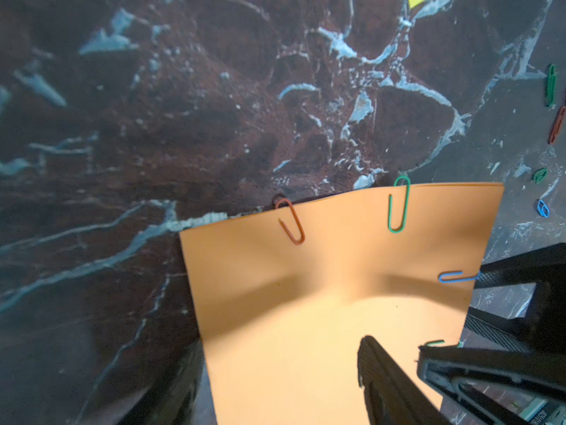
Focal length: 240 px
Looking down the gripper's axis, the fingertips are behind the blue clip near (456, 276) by 4.8 centimetres.
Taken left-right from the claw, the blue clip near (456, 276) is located 10.4 centimetres to the right.
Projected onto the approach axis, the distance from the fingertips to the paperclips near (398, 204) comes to 5.1 centimetres.
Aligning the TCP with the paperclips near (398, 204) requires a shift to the right.
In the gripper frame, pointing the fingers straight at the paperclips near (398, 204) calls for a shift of 6.1 centimetres to the right and 3.5 centimetres up.
